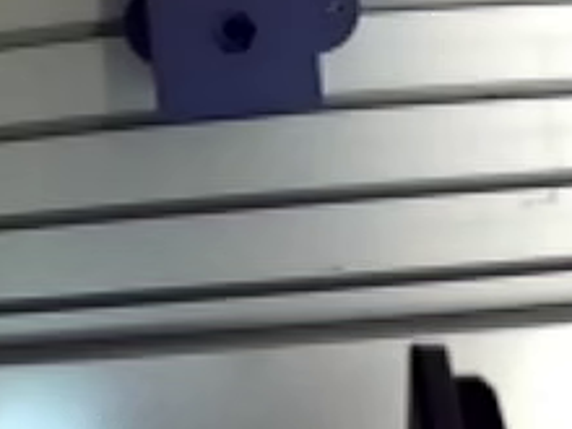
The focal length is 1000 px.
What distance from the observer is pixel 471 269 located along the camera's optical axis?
54.7 centimetres

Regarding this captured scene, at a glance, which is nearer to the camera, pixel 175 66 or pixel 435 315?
pixel 175 66

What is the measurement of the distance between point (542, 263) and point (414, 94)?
0.396ft

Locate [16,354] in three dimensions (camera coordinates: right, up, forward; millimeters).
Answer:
(-156, -80, 558)

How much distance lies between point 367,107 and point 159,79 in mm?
125

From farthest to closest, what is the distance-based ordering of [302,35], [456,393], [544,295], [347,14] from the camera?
[544,295] → [347,14] → [302,35] → [456,393]

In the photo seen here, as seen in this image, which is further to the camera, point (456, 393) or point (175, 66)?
point (175, 66)

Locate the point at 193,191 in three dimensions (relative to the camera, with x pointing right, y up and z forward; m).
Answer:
(-0.049, 0.013, 0.533)

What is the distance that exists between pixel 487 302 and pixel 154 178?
196mm

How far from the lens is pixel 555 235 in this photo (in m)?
0.54

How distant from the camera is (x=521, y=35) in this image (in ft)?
1.65

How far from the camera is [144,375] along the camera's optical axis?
1.819ft

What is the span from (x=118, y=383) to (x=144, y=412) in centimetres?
2.3

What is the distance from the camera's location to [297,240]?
0.54m

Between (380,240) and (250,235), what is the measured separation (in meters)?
0.07

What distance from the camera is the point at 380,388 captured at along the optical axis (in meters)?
0.56

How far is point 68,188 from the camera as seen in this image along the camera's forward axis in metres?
0.53

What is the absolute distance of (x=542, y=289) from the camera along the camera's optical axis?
1.798 feet

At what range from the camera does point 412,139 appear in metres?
0.52

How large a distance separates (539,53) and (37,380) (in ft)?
1.09

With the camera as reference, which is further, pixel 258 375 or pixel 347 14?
pixel 258 375

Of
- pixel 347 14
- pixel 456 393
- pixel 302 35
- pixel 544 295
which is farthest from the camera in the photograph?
pixel 544 295

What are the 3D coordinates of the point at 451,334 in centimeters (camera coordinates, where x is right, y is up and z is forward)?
(9.1, -6.6, 54.6)
